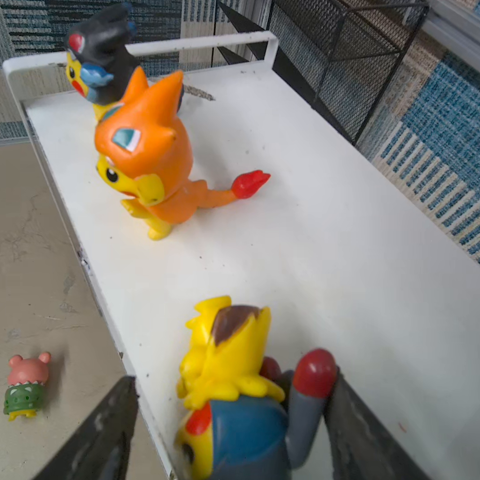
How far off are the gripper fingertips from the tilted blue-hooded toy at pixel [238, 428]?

Around 1.4 centimetres

